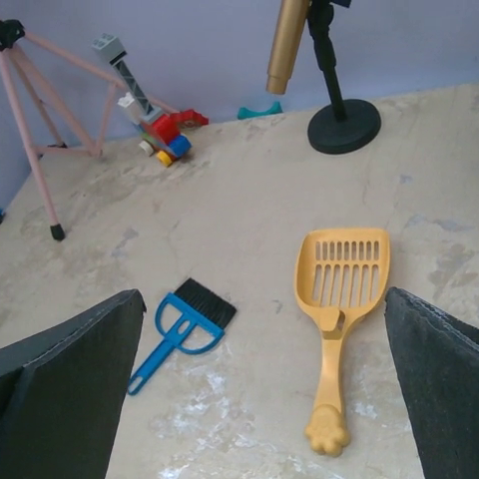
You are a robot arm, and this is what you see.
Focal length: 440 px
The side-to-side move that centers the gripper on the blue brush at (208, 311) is 67 millimetres left.
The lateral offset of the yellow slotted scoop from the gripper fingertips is 93 millimetres right.
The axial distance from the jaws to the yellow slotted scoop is 252 millimetres.
